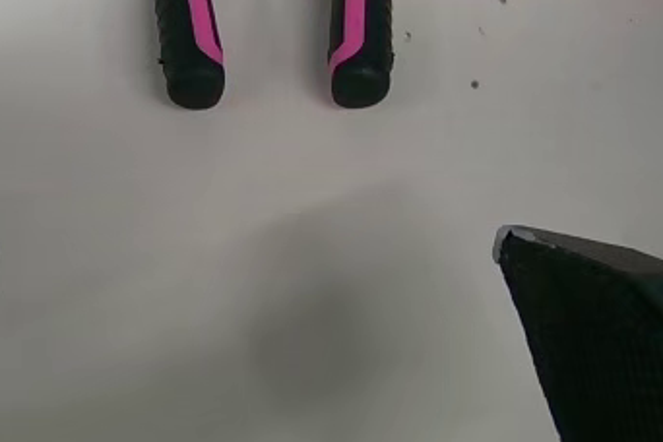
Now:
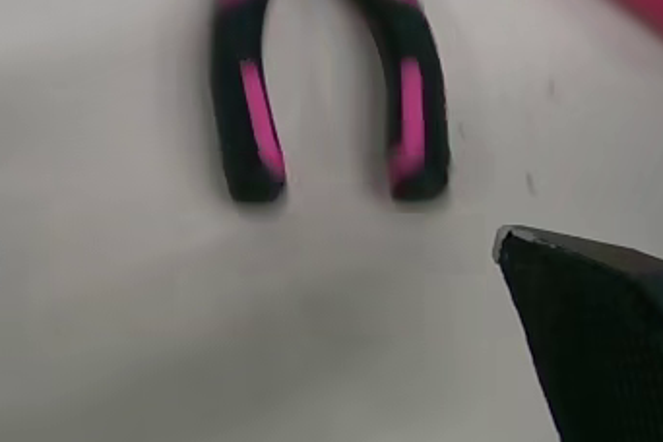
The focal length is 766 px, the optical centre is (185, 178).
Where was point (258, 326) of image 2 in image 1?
[193, 220]
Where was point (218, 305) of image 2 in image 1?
[152, 199]
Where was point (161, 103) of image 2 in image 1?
[105, 5]
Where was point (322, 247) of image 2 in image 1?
[262, 145]
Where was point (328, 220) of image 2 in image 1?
[269, 120]
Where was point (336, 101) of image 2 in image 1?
[283, 7]
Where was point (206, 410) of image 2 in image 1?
[135, 298]
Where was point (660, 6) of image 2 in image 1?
out of view
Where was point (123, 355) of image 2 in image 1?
[53, 245]
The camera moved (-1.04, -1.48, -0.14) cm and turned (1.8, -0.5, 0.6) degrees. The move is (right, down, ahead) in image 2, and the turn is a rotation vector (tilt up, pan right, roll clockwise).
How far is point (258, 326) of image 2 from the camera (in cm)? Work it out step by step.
Same point in image 1: (193, 220)
Lens distortion: small
Corrected for the turn = (193, 220) rotated by (-1.8, 0.5, -0.6) degrees = (200, 244)
Shift in y = 244 - 326 = -82 px
Pixels from centre = 244 - 178 = 66 px
Depth = (focal length × move down - pixels from centre × move ahead) / shift = (766 × (-1.48) - 66 × (-0.14)) / (-82) = (-1133.68 - (-9.24)) / (-82) = -1124.44 / (-82) = 13.7 cm
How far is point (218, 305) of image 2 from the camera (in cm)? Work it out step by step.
Same point in image 1: (152, 199)
Lens distortion: small
Corrected for the turn = (152, 199) rotated by (-1.8, 0.5, -0.6) degrees = (159, 223)
Shift in y = 223 - 305 = -82 px
Pixels from centre = 223 - 178 = 45 px
Depth = (focal length × move down - pixels from centre × move ahead) / shift = (766 × (-1.48) - 45 × (-0.14)) / (-82) = (-1133.68 - (-6.3)) / (-82) = -1127.38 / (-82) = 13.7 cm
